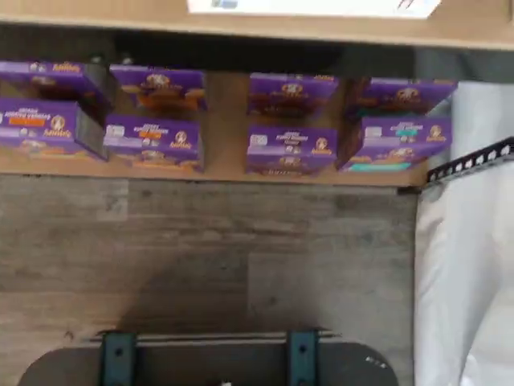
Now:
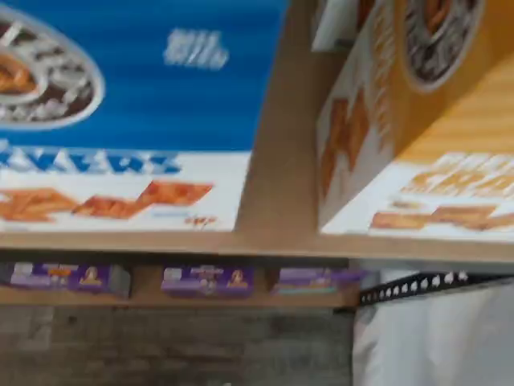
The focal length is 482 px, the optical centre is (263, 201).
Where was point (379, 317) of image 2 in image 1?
[447, 194]
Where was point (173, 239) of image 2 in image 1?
[364, 31]
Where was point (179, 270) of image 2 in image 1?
[265, 137]
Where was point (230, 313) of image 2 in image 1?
[296, 191]
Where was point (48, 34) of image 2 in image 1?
out of view
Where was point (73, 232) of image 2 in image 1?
[268, 21]
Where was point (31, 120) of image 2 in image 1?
out of view
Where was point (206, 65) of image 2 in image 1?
out of view
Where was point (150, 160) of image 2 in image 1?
out of view
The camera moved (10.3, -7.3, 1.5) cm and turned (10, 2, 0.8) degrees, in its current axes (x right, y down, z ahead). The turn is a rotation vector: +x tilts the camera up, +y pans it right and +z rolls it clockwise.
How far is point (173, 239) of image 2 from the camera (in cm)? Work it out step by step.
Same point in image 1: (364, 31)
Lens distortion: small
Without the rotation = (364, 31) rotated by (-10, -2, -0.8) degrees = (341, 121)
Disparity in x = 341 - 173 = 168 px
Pixels from centre = 341 - 263 = 78 px
Depth = (focal length * move right - pixels from centre * move ahead) / disparity = (482 * 10.3 - 78 * 1.5) / 168 = (4964.6 - 117) / 168 = 4847.6 / 168 = 28.9 cm
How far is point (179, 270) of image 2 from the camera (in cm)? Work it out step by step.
Same point in image 1: (265, 137)
Lens distortion: small
Without the rotation = (265, 137) rotated by (-10, -2, -0.8) degrees = (248, 222)
Disparity in x = 248 - 179 = 69 px
Pixels from centre = 248 - 263 = -15 px
Depth = (focal length * move right - pixels from centre * move ahead) / disparity = (482 * 10.3 - (-15) * 1.5) / 69 = (4964.6 - (-22.5)) / 69 = 4987.1 / 69 = 72.3 cm
